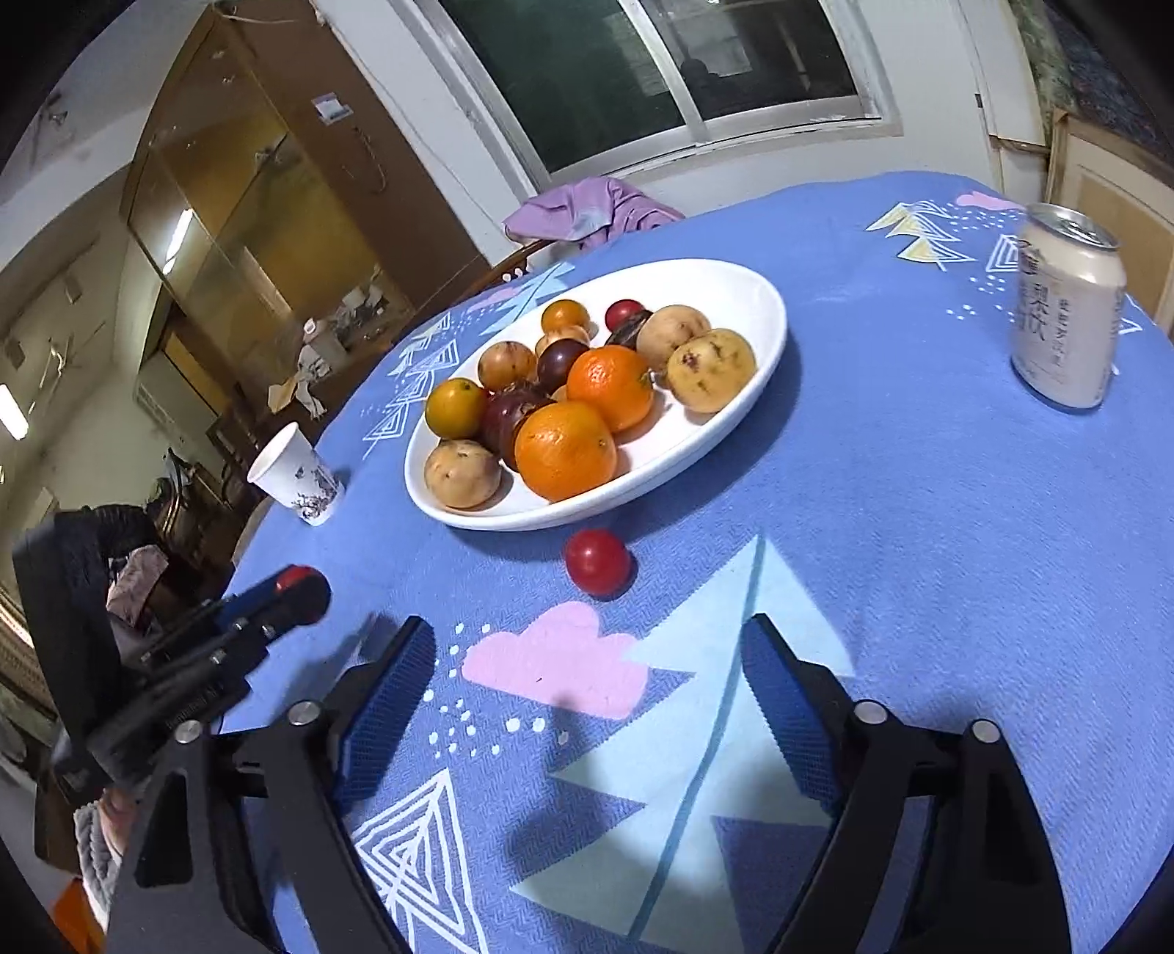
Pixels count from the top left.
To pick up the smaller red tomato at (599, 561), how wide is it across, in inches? That'd be about 1.0 inches.
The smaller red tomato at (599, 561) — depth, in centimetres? Close to 18.0 centimetres.
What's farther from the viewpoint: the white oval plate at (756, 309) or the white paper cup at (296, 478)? The white paper cup is deeper.
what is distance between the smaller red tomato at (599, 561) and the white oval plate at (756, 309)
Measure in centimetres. It's about 17.7 centimetres.
